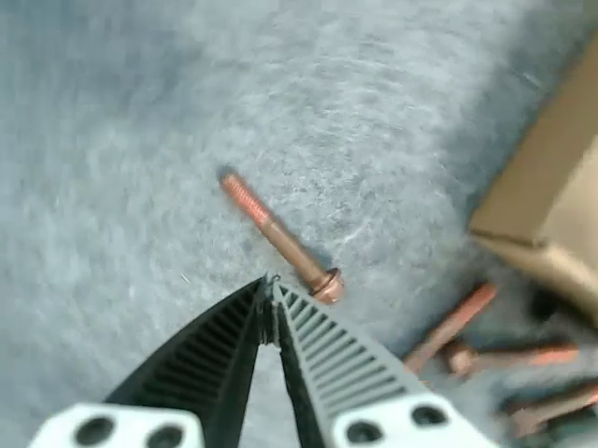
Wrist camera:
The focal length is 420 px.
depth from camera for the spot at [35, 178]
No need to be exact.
19 cm
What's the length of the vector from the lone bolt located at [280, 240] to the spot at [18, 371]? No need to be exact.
14 cm
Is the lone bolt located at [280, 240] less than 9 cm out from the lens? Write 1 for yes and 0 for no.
0
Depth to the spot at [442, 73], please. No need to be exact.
20 cm
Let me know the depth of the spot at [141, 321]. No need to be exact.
20 cm
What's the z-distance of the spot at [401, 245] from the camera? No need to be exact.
21 cm
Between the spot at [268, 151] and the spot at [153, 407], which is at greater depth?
The spot at [268, 151]
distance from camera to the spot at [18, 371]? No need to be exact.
20 cm
